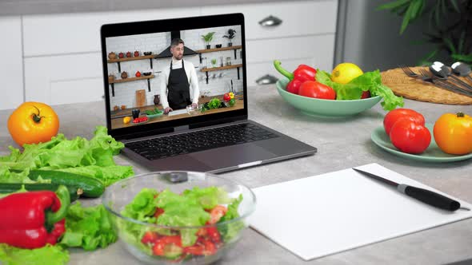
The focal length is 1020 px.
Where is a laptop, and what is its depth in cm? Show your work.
Location: (192, 98)
Endpoints: (101, 29), (270, 162)
Size in the image = √((270 − 101)² + (162 − 29)²) = 215 px
Physical size ≈ 37.6 cm
Depth = focal length × physical size / size in the image = 1020 × 37.6 / 215 = 178.4 cm
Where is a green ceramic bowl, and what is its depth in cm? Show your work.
Location: (325, 104)
Endpoints: (278, 92), (371, 107)
Size in the image = √((371 − 278)² + (107 − 92)²) = 94 px
Physical size ≈ 17.9 cm
Depth = focal length × physical size / size in the image = 1020 × 17.9 / 94 = 194.2 cm
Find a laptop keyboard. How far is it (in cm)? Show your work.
Location: (199, 141)
Endpoints: (129, 148), (276, 135)
Size in the image = √((276 − 129)² + (148 − 135)²) = 148 px
Physical size ≈ 25.8 cm
Depth = focal length × physical size / size in the image = 1020 × 25.8 / 148 = 177.8 cm
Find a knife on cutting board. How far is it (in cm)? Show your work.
Location: (418, 193)
Endpoints: (352, 168), (467, 209)
Size in the image = √((467 − 352)² + (209 − 168)²) = 122 px
Physical size ≈ 18.4 cm
Depth = focal length × physical size / size in the image = 1020 × 18.4 / 122 = 153.8 cm
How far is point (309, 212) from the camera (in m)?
1.504
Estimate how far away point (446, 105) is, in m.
2.104
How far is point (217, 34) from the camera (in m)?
1.838
